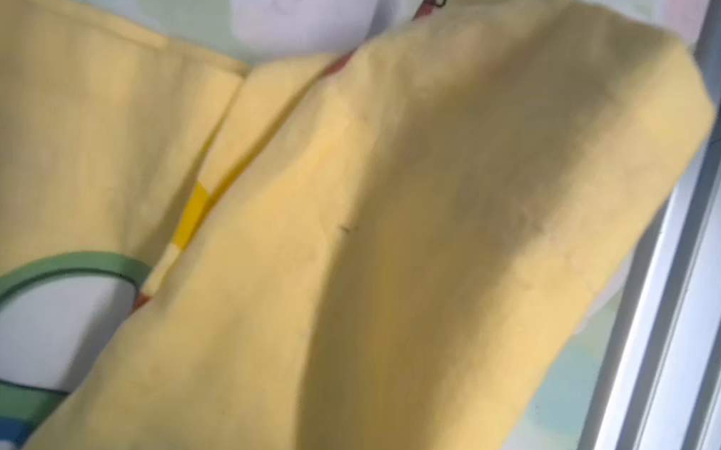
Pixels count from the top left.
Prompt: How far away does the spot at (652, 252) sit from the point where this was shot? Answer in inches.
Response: roughly 6.1 inches

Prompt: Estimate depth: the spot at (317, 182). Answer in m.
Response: roughly 0.116 metres

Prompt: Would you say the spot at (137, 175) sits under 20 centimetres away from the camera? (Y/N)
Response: Y

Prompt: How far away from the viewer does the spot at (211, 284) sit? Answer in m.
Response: roughly 0.111 metres

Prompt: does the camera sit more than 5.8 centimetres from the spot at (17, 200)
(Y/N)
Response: Y

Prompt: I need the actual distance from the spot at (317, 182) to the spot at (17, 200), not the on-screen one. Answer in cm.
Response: roughly 6.3 centimetres

